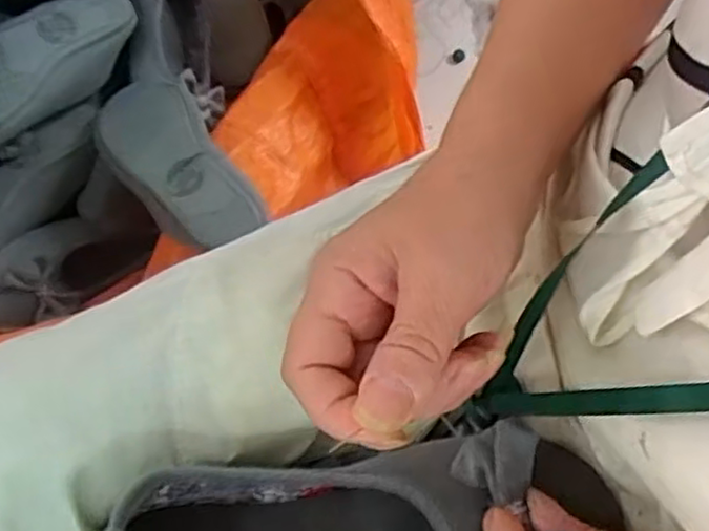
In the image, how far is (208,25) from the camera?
0.851 meters

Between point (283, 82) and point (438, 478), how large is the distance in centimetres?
54.6

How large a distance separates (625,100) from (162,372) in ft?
0.801

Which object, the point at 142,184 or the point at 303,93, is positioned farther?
the point at 303,93

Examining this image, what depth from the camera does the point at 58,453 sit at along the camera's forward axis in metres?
0.338

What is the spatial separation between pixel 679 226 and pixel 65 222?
65.3 centimetres

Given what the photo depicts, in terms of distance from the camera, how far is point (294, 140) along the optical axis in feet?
2.526

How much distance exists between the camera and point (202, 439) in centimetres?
35.1

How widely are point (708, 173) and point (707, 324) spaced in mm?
51

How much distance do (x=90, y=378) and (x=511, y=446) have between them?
0.201 meters

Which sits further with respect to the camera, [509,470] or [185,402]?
[185,402]

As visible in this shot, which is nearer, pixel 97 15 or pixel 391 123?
pixel 97 15

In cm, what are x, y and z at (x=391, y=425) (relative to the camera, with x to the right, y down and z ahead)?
(1.2, 5.3, 24.4)

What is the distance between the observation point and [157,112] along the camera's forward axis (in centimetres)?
70.1

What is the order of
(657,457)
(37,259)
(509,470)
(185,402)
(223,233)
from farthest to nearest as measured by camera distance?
(37,259)
(223,233)
(185,402)
(509,470)
(657,457)

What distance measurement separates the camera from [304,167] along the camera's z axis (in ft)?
2.504

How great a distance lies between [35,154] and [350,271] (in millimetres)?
575

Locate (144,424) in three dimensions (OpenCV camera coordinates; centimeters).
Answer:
(-10.0, 7.6, 34.6)

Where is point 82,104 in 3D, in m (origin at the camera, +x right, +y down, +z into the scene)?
(-0.284, -0.168, 0.764)

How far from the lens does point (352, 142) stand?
0.870 meters

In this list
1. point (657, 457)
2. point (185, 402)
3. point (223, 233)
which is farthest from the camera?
point (223, 233)

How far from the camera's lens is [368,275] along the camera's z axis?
10.32 inches

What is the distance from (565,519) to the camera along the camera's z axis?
300mm
